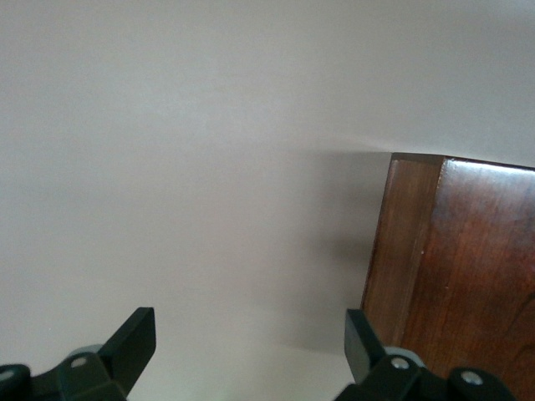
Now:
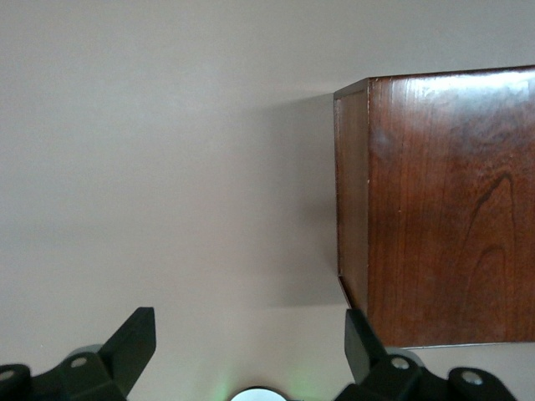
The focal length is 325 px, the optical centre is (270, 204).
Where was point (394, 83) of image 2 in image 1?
[468, 165]
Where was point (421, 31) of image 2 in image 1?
[489, 113]
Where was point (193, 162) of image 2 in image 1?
[242, 187]
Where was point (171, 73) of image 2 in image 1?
[243, 100]
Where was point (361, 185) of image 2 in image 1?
[412, 252]
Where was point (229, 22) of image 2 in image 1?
[308, 66]
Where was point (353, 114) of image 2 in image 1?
[415, 181]
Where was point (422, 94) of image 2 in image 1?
[494, 182]
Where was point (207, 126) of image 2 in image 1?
[264, 156]
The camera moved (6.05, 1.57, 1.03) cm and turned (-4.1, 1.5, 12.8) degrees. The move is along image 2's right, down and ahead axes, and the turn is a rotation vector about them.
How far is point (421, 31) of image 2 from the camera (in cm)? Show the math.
Same point in image 1: (489, 113)
Lens distortion: small
With the camera's turn undone = (489, 113) rotated by (4.1, -1.5, -12.8) degrees = (455, 43)
Parallax in x = 455 − 421 = 34 px
Pixels from centre = 455 − 270 = 185 px
Depth = (focal length × move right − pixels from centre × move ahead) ÷ parallax = (325 × 6.05 − 185 × 1.03) ÷ 34 = (1966.25 − 190.55) ÷ 34 = 1775.7 ÷ 34 = 52.2 cm
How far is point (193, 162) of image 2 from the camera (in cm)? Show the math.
Same point in image 1: (242, 187)
Lens distortion: small
With the camera's turn undone = (242, 187) rotated by (4.1, -1.5, -12.8) degrees = (228, 171)
Parallax in x = 228 − 193 = 35 px
Pixels from centre = 228 − 270 = -42 px
Depth = (focal length × move right − pixels from centre × move ahead) ÷ parallax = (325 × 6.05 − (-42) × 1.03) ÷ 35 = (1966.25 − (-43.26)) ÷ 35 = 2009.51 ÷ 35 = 57.4 cm
